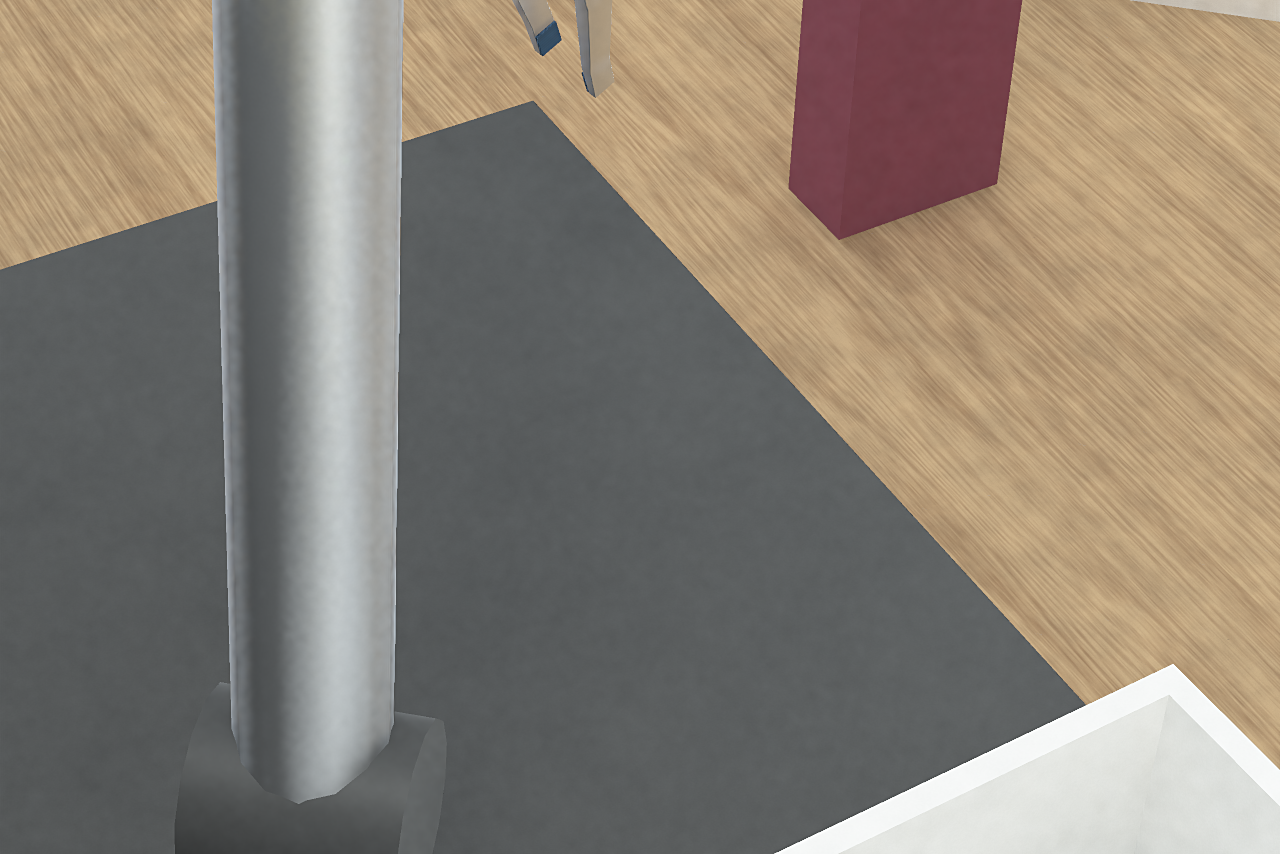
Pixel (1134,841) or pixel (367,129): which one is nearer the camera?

Comparing how far pixel (1134,841) and pixel (367,129) are from the camera, the nearer is pixel (367,129).

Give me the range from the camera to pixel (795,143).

Relative to the camera, pixel (795,143) sits at a depth of 119 inches.

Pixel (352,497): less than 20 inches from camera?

nope

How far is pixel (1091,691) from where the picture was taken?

The estimated depth of pixel (1091,691) from the camera is 101 inches.

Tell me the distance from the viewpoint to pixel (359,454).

From where the picture was taken, pixel (359,454) is about 40 inches away.

